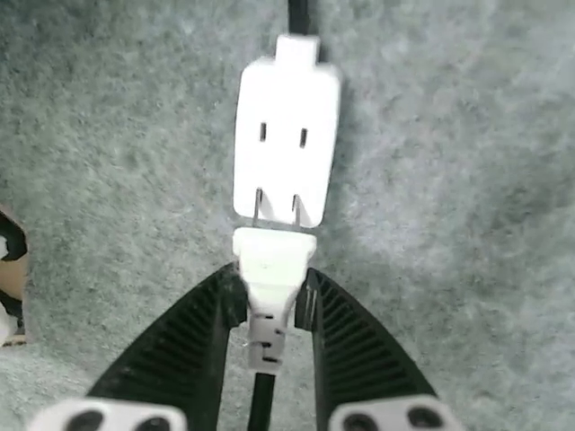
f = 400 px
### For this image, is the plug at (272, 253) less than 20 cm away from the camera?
yep

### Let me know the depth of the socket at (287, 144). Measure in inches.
4.7 in

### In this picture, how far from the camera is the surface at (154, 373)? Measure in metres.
0.084 m

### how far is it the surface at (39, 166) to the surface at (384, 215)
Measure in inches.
5.5 in

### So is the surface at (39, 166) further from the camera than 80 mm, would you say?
yep

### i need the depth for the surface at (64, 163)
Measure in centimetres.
16.2 cm

